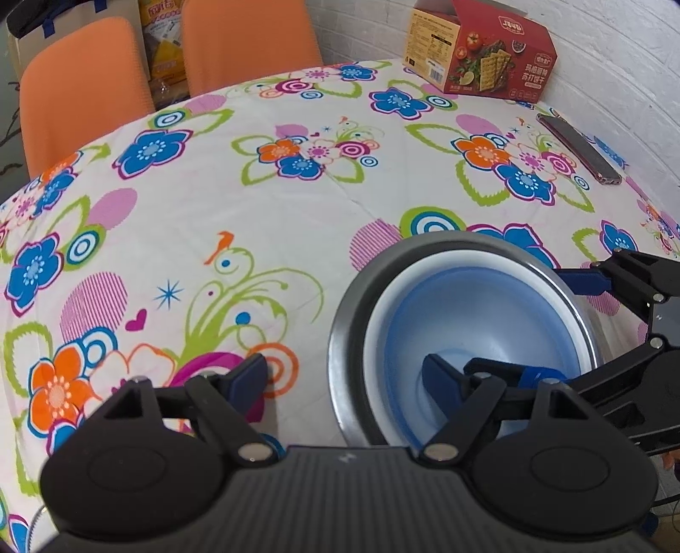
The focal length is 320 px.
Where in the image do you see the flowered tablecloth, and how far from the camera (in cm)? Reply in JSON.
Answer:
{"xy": [255, 204], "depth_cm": 22.7}

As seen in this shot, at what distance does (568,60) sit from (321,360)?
632 mm

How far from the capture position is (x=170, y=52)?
0.721m

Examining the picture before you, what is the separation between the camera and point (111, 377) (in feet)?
0.470

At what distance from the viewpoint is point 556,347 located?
0.441ft

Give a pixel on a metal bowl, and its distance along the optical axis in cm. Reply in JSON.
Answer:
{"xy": [344, 340], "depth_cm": 12.2}

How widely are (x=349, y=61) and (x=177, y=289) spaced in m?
0.986

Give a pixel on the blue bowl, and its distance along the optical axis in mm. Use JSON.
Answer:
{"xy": [480, 323], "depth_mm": 161}

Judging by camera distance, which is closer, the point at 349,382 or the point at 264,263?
the point at 349,382

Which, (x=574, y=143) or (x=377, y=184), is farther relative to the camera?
(x=574, y=143)

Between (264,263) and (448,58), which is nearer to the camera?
(264,263)

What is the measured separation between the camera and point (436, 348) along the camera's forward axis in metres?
0.158

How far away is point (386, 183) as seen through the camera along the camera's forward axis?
0.253 m

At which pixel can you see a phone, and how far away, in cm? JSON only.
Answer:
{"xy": [578, 149], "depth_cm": 34.8}

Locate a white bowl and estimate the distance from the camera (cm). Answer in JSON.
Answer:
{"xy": [429, 272], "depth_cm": 14.1}

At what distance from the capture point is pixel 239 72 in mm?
658

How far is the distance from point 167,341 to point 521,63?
1.893 feet

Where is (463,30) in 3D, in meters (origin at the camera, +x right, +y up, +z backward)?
(0.149, 0.333, -0.298)

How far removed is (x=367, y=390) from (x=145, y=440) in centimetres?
8.2

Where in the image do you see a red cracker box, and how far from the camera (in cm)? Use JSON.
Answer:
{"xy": [480, 51], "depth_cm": 33.3}

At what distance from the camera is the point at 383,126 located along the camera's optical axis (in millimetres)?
308

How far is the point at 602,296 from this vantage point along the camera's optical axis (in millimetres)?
214

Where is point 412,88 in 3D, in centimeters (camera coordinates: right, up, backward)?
(8.8, 27.6, -38.3)
